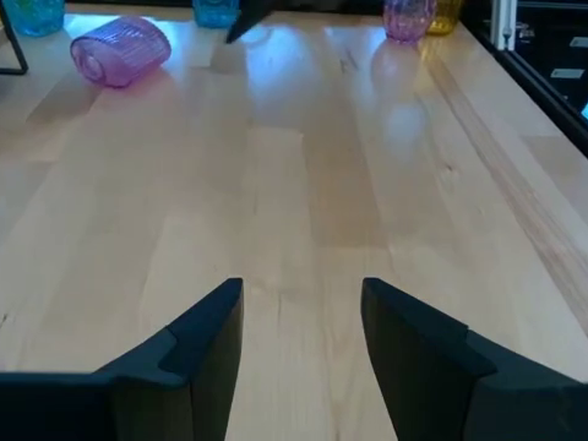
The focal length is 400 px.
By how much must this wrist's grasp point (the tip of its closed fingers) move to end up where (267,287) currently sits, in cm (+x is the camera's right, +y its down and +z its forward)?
(-1.7, 1.7, 11.1)

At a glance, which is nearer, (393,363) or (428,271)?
(393,363)

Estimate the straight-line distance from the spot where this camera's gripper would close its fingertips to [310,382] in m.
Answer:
0.093

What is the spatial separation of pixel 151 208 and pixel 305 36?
1.113 feet

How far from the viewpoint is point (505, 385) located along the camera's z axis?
57 millimetres

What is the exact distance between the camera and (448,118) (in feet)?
1.221

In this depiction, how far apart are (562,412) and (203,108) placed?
1.146 feet

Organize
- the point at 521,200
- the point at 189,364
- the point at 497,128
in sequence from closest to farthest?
the point at 189,364, the point at 521,200, the point at 497,128

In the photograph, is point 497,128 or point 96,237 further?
point 497,128

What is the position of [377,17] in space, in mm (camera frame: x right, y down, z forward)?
(114, -278, 554)

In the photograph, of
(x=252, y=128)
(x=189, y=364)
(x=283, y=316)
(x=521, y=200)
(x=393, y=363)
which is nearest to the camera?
(x=189, y=364)

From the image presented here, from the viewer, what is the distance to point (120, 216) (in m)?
0.249

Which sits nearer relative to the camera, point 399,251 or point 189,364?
point 189,364

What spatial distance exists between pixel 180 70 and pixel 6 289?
0.281 metres

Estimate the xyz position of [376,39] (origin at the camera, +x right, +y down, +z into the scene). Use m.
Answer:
(0.100, -0.222, 0.496)

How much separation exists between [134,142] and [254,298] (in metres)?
0.175

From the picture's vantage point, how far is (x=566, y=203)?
29.7 centimetres

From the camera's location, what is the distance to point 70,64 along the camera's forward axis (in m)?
0.395

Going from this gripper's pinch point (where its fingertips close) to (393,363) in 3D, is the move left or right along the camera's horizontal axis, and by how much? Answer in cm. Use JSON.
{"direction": "right", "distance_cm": 1.9}

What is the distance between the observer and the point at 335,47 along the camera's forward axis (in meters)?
0.472

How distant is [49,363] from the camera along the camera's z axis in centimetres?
17.7

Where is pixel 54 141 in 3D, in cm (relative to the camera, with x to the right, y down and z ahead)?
(-19.0, -6.3, 30.0)

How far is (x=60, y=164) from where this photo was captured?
28.0 centimetres

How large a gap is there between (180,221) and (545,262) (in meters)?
0.228

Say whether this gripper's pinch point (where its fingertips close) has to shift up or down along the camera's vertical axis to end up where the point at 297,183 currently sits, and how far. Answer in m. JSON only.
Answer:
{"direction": "up", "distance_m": 0.047}

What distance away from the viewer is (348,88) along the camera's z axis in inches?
15.76

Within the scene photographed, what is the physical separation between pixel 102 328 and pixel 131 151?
15.4cm
